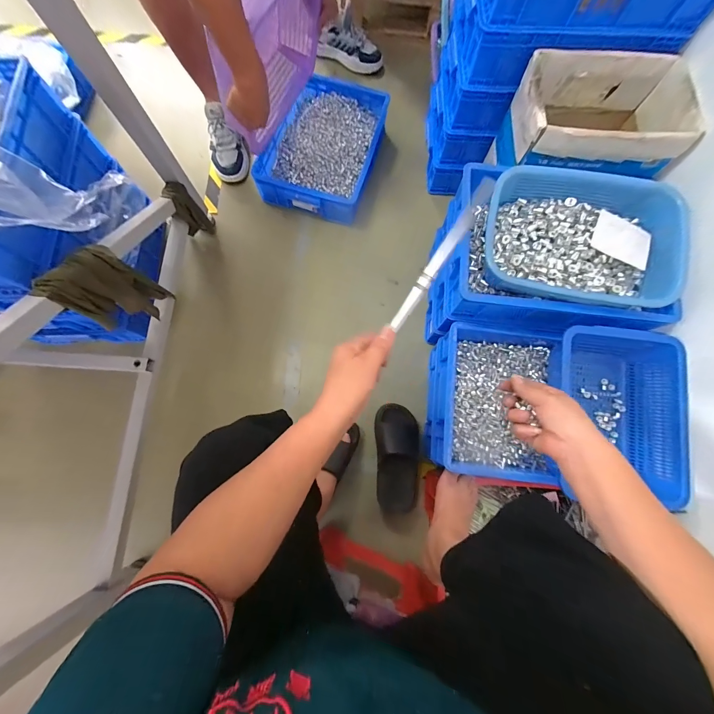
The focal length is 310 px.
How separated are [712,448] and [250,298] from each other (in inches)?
42.52

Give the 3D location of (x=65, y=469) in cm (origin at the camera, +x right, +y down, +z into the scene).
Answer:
(-97.9, 37.8, 103.5)

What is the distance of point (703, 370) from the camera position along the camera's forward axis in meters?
0.587

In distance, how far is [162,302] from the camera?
748 mm

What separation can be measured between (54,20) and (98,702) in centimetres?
83.1

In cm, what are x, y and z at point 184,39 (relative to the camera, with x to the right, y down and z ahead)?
(-41.1, -75.6, 73.2)

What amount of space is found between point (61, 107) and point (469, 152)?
918 mm

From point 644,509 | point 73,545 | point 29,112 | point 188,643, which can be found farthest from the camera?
point 73,545

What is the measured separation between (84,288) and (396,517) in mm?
775

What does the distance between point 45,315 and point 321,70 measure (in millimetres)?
1219

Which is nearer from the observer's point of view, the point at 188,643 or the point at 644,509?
the point at 188,643

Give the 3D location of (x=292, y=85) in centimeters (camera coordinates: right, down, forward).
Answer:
(-18.7, -78.3, 88.8)

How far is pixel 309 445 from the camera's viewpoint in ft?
0.996

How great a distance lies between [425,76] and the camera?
1103mm

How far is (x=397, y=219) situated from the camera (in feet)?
3.186

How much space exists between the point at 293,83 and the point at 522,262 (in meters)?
0.840

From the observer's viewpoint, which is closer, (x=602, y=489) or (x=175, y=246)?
(x=602, y=489)

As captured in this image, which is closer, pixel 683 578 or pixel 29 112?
pixel 683 578

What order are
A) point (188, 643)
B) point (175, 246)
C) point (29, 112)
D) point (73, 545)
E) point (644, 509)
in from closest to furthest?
point (188, 643) < point (644, 509) < point (29, 112) < point (175, 246) < point (73, 545)

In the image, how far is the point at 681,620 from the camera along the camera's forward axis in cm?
25.4

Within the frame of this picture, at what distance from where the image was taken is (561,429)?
1.214 ft

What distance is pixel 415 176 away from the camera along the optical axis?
1.007 meters

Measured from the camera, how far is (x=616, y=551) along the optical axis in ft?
1.019
